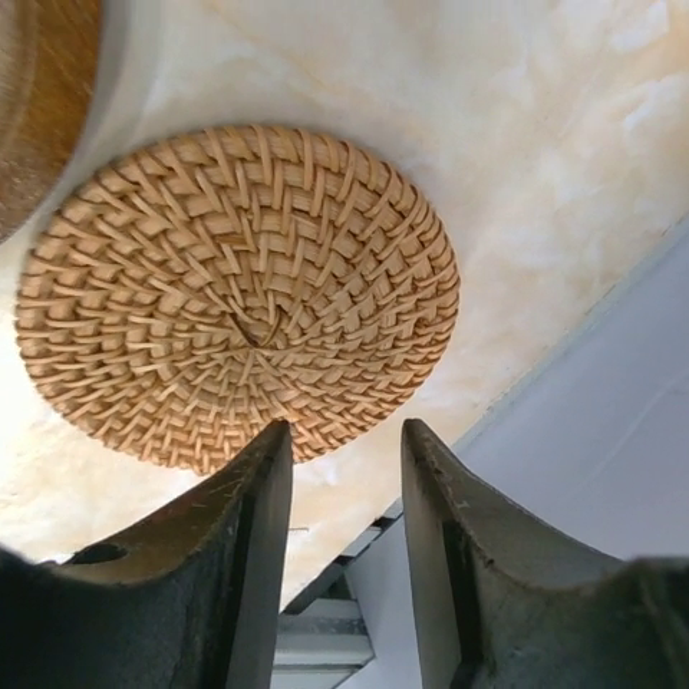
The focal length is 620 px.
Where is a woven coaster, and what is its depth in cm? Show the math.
Position in the image: (237, 302)
Endpoints: (18, 325), (455, 269)
Size in pixels = √((455 - 18)² + (325 - 269)²) = 441 px
Physical size ≈ 9.5 cm
Distance from the camera = focal length · physical size / size in pixels = 620 · 9.5 / 441 = 13.4 cm
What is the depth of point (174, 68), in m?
0.104
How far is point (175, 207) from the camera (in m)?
0.116
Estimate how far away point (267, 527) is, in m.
0.104
